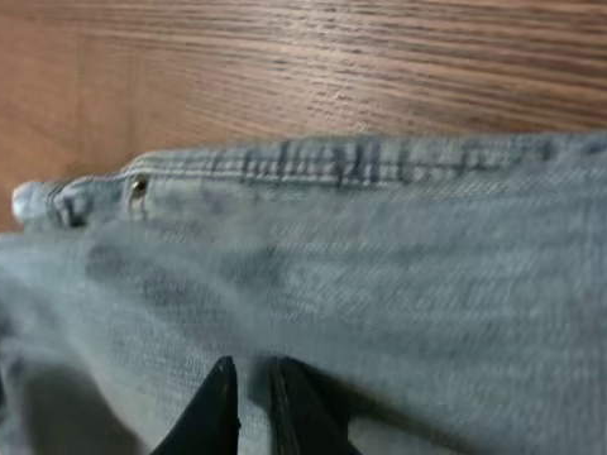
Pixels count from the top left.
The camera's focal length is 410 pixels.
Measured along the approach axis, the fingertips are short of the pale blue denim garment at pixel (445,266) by two centimetres.
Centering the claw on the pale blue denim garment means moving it five centimetres to the right and two centimetres up.
